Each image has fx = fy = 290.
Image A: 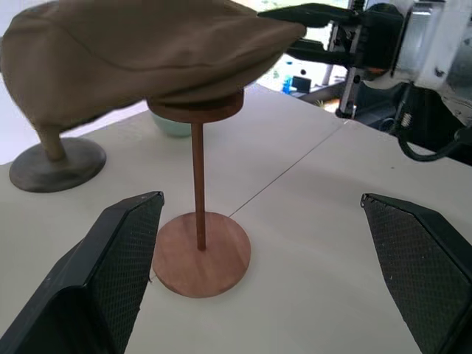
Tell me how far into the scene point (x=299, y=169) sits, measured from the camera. 55.2 cm
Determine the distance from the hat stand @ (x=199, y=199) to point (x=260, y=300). 14.2 cm
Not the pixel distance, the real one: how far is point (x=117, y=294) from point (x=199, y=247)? 32.0 cm
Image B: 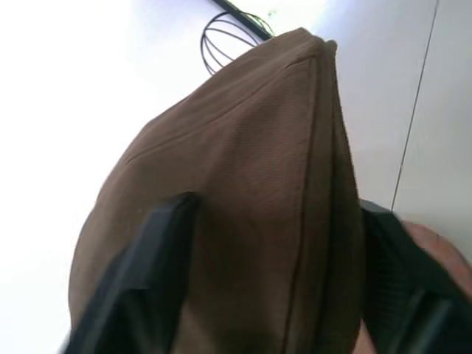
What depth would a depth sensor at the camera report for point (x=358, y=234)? 7.3 cm
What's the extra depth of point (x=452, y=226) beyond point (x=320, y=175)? 16.5 cm
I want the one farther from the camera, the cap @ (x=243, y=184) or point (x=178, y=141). point (x=178, y=141)
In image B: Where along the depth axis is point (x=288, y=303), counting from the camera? 7.3 cm
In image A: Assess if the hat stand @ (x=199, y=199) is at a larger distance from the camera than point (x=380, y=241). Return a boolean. true
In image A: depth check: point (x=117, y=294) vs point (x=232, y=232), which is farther point (x=232, y=232)
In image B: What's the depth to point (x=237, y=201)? 9.1 cm
